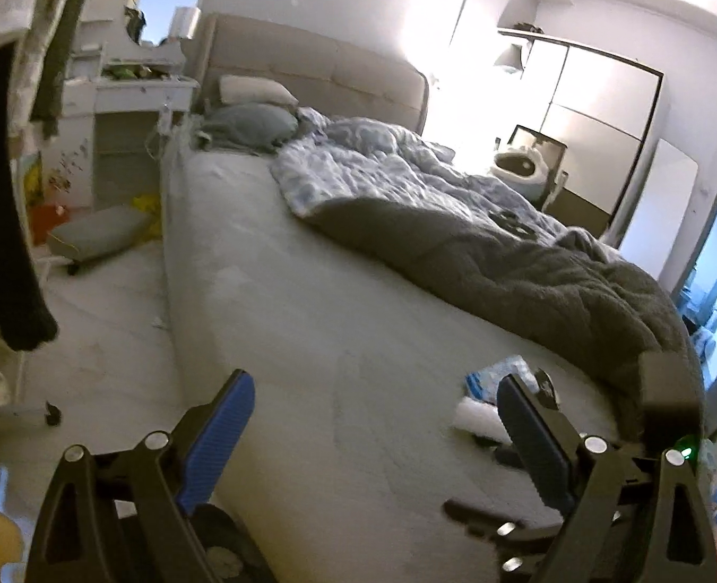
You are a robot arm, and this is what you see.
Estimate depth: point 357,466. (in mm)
245 mm

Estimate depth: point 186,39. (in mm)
1028 mm

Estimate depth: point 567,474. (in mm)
60 mm

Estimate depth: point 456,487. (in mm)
239 mm

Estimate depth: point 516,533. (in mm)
121 mm

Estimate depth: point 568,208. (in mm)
1851 mm

